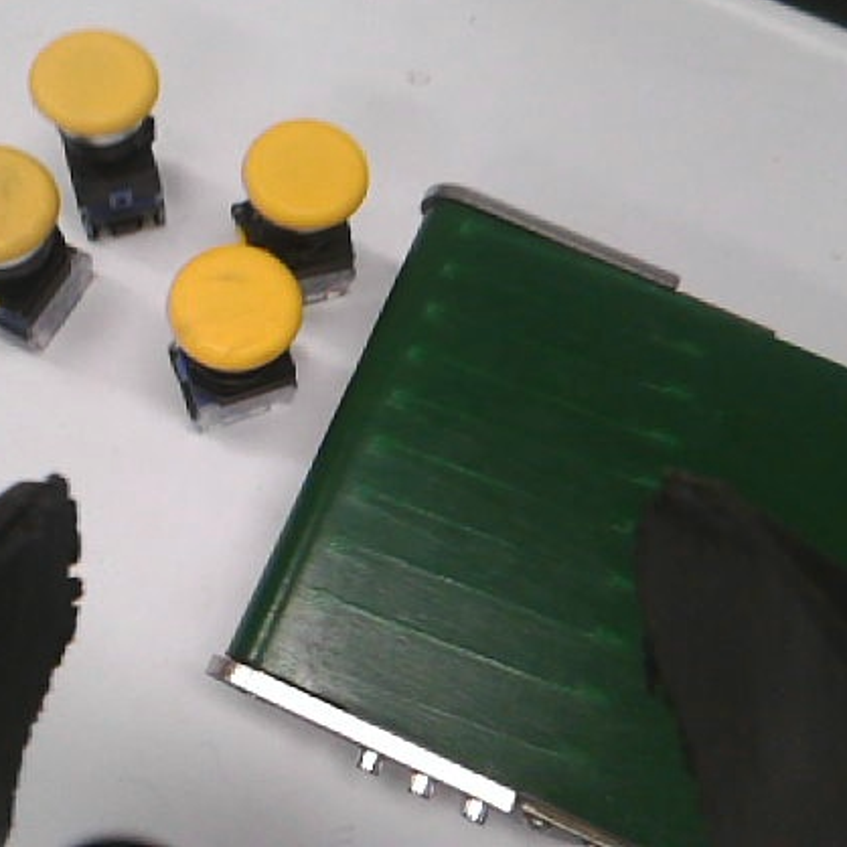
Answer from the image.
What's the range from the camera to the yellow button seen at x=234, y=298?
about 281 millimeters
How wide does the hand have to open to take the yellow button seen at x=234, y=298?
about 37 millimeters
